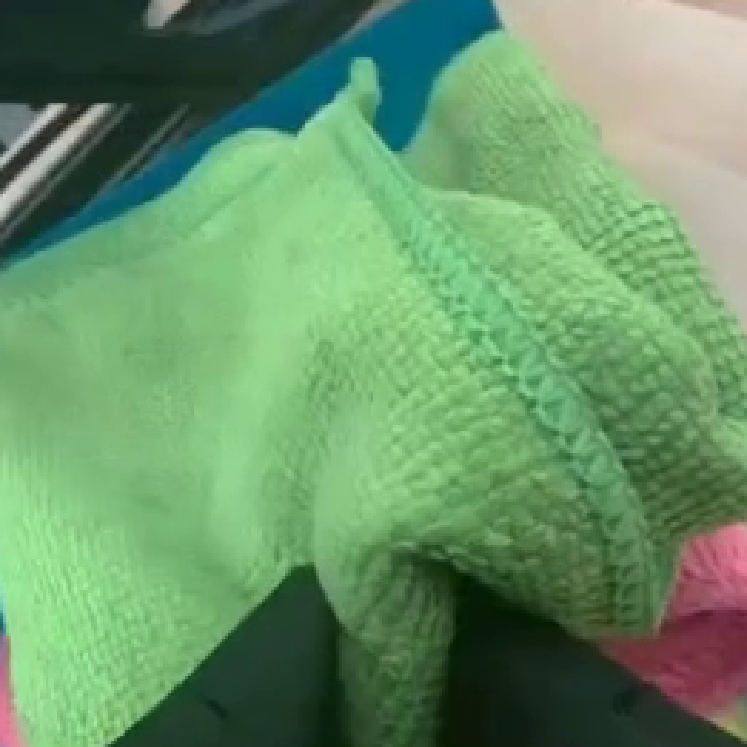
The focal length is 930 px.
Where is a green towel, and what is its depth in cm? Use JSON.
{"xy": [383, 366], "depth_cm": 9.6}
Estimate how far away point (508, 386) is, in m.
0.086
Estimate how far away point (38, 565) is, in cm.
13.4
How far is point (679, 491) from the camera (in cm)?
9.0
